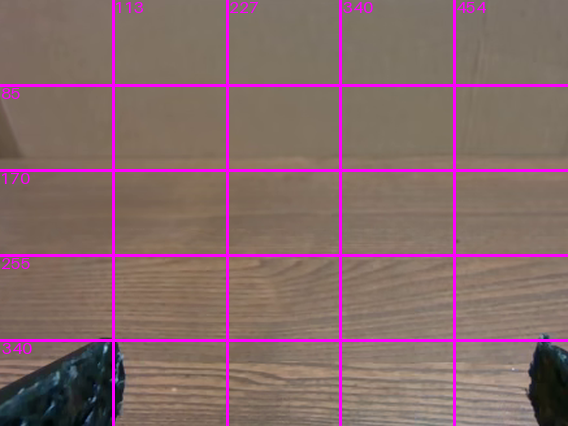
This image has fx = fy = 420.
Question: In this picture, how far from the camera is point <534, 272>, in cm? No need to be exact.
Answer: About 35 centimetres.

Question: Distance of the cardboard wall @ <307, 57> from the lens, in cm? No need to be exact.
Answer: About 55 centimetres.

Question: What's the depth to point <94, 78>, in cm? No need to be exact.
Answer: About 61 centimetres.

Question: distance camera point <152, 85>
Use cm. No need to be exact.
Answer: About 60 centimetres.

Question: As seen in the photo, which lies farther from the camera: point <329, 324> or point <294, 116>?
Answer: Point <294, 116>.

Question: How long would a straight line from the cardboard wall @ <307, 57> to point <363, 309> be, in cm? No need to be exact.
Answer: About 36 centimetres.

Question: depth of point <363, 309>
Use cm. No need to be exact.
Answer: About 34 centimetres.

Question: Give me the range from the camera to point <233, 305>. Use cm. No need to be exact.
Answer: About 36 centimetres.

